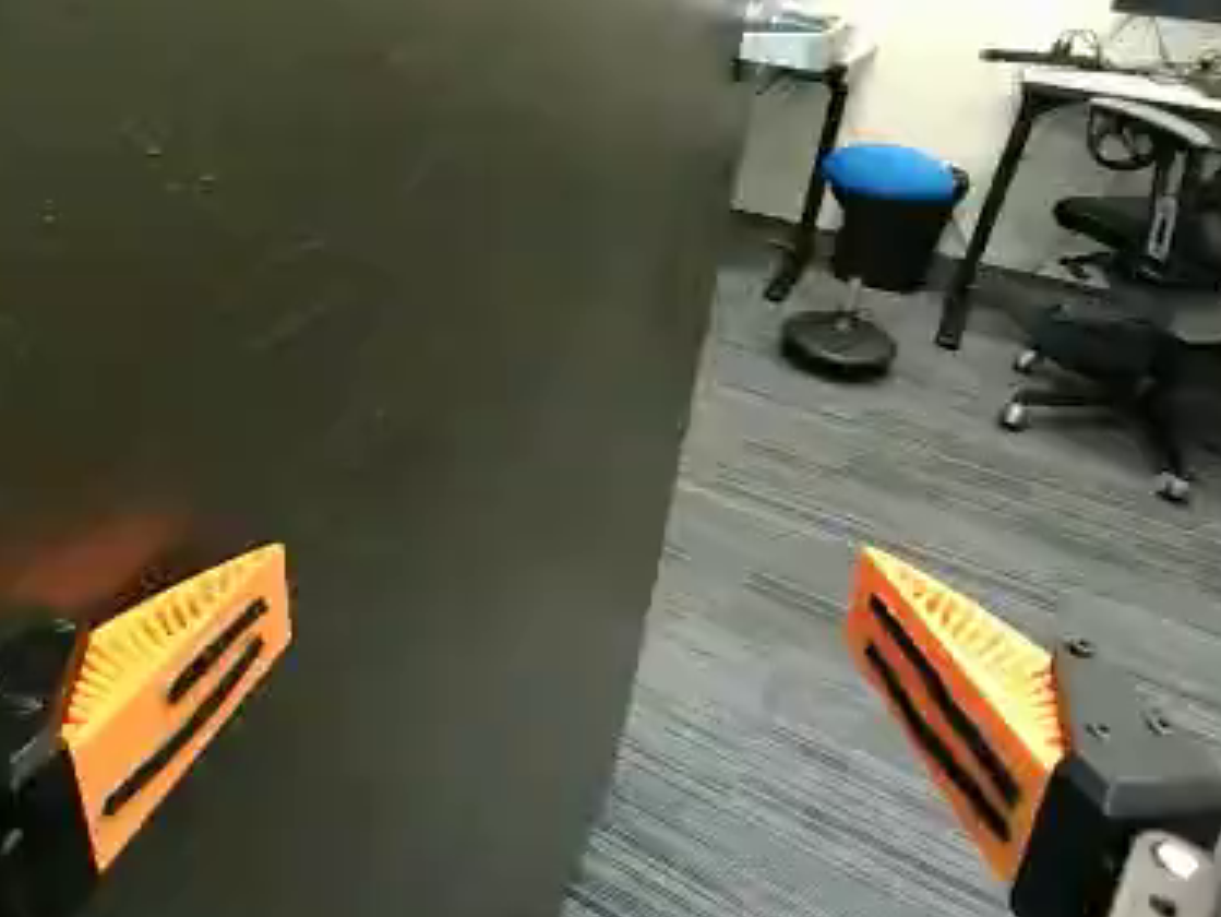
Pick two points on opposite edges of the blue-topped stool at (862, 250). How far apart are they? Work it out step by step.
Real size ~ 60.5 cm
Edges: (812, 367), (907, 147)
Size in the image = sqrt((907 - 812)**2 + (367 - 147)**2) = 240 px
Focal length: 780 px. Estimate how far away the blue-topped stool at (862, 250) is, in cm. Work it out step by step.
Depth = focal length * real size / size in the image = 780 * 60.5 / 240 = 196.6 cm
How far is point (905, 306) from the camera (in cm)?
264.3
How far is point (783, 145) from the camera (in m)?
2.95
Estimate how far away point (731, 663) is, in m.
1.32
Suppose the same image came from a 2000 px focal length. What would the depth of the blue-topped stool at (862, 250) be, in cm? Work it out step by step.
Depth = focal length * real size / size in the image = 2000 * 60.5 / 240 = 504.2 cm
